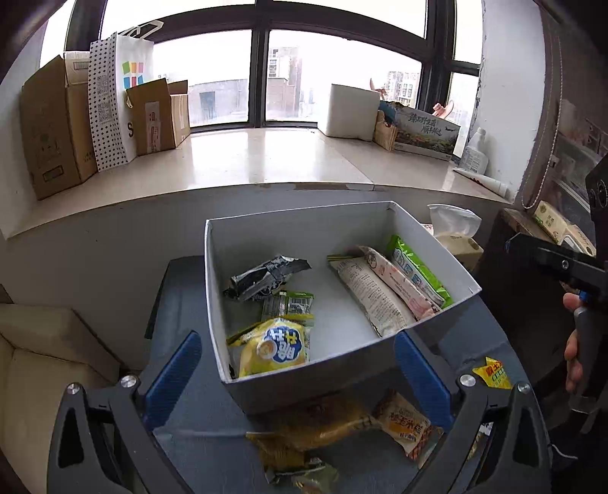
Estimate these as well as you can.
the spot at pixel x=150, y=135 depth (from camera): 47.5 centimeters.
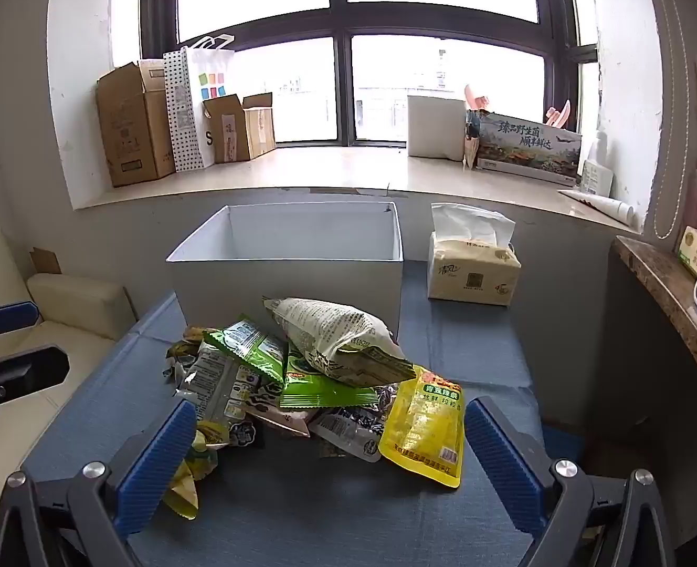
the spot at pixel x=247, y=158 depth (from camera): 88.2 centimeters.
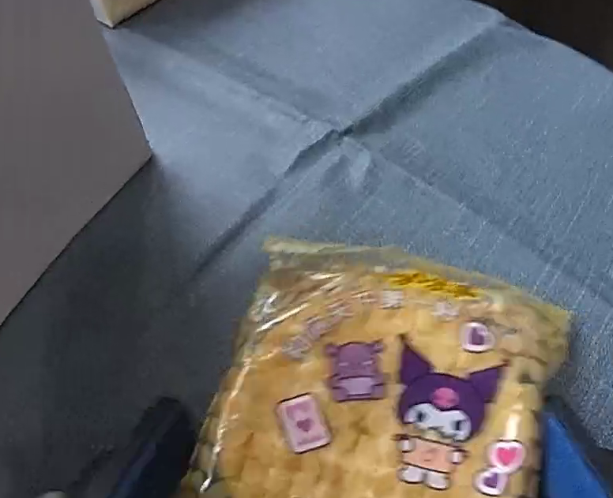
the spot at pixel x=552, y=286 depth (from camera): 13.1 centimeters.
